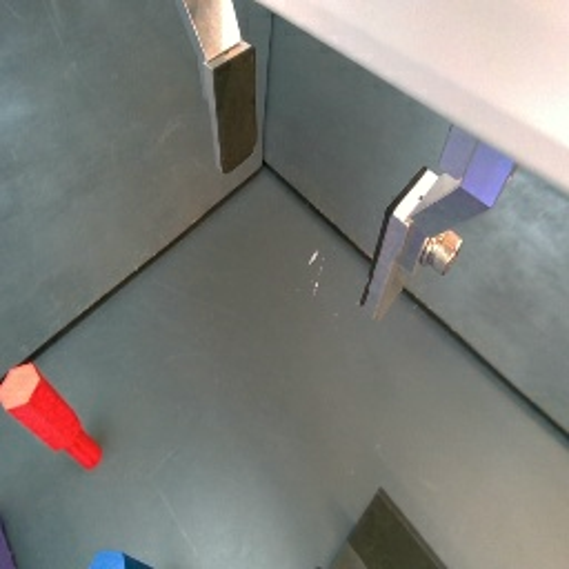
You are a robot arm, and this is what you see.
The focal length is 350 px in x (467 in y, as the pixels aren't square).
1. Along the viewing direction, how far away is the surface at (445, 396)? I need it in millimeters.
304
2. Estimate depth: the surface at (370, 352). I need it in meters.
0.324
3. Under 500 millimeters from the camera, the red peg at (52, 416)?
yes
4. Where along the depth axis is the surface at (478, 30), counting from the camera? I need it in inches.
2.5
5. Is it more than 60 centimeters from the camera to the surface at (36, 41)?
no
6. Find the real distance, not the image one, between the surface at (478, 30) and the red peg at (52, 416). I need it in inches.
10.0
